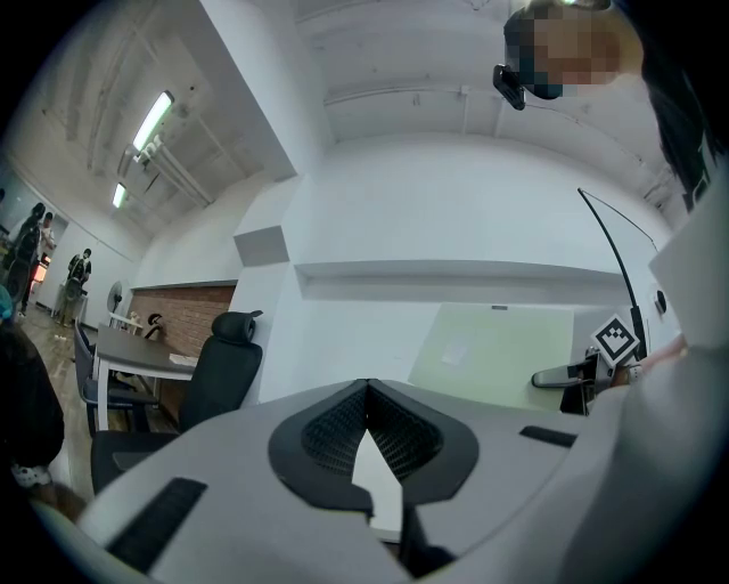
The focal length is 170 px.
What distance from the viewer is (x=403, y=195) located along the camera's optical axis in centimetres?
97.4

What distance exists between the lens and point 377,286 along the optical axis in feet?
3.126

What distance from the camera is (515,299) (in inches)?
29.71

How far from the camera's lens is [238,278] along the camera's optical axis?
1.067m

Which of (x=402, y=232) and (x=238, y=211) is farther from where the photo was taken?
(x=238, y=211)

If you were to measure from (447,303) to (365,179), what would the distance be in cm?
101.6

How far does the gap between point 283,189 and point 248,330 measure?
92.2 centimetres

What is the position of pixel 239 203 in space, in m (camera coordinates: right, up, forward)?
(-1.403, 0.989, 1.548)

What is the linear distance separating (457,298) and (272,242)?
1051 mm

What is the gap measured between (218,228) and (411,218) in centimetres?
194.6

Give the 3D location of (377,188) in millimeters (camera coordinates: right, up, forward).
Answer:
(81, 690, 1047)

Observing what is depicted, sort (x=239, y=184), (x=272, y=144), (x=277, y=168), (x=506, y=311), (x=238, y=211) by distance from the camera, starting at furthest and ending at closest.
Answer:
(x=239, y=184)
(x=238, y=211)
(x=277, y=168)
(x=272, y=144)
(x=506, y=311)

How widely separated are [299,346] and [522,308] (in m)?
1.241

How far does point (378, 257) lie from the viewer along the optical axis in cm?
83.5

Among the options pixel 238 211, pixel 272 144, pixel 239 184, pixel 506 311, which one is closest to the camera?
pixel 506 311

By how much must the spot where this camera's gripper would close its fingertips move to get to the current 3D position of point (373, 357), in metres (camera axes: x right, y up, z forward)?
(0.030, -0.271, 0.708)

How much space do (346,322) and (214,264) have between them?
1.330 m

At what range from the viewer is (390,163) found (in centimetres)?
115.3

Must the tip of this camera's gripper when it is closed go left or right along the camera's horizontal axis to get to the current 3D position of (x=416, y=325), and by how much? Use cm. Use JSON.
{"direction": "right", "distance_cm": 24.6}

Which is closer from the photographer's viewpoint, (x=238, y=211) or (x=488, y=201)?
(x=488, y=201)

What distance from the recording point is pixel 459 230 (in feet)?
2.618

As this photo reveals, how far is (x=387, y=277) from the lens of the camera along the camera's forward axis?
3.143 ft

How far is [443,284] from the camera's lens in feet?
2.873

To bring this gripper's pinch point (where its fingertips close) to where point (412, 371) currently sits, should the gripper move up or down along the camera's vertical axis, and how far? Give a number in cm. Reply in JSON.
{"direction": "down", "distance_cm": 32.0}

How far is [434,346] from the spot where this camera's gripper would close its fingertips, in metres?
0.758

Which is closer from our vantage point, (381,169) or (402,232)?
(402,232)

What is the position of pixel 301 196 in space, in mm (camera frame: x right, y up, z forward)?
(-411, 612, 985)
